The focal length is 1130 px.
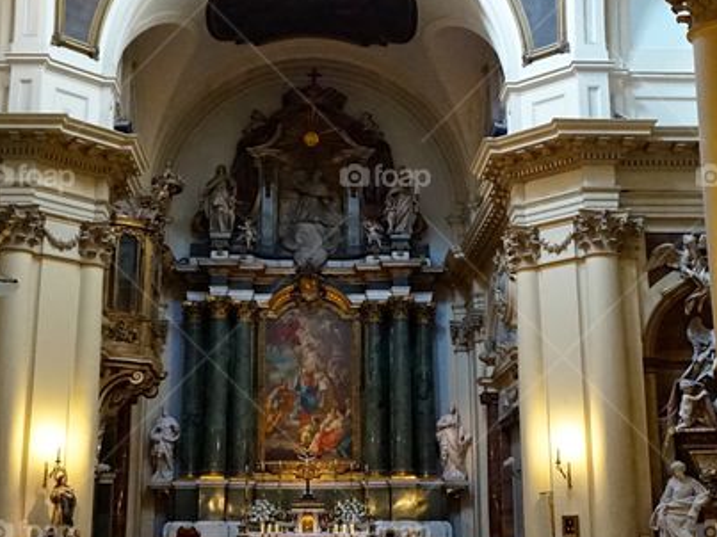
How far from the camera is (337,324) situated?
26371 mm

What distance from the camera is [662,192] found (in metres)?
17.5

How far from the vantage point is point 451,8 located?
71.4 ft

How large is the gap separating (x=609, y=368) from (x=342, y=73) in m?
12.8

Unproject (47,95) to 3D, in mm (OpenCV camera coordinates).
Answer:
(-4717, -2634, 17047)

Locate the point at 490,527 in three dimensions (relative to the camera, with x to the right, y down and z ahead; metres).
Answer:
(2.68, 5.25, 23.43)

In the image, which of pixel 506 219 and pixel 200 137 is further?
pixel 200 137

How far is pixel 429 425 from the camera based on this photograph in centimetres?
2521

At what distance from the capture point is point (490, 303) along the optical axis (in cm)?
2324

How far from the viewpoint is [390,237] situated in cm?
2638

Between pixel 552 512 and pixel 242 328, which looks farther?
pixel 242 328

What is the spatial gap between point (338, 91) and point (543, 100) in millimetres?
9680

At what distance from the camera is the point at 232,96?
2691cm

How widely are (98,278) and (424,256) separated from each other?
409 inches

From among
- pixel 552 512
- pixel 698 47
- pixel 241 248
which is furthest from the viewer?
pixel 241 248

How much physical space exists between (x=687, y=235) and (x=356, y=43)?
444 inches

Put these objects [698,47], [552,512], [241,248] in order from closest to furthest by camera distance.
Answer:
[698,47] < [552,512] < [241,248]

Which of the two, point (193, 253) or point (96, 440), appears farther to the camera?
point (193, 253)

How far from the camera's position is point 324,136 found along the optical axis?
26718 millimetres

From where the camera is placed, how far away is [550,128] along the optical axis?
17.3m

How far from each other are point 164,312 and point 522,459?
10.1 meters

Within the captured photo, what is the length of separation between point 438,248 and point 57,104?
12.0m

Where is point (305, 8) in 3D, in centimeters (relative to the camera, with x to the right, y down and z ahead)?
(-115, -561, 2414)
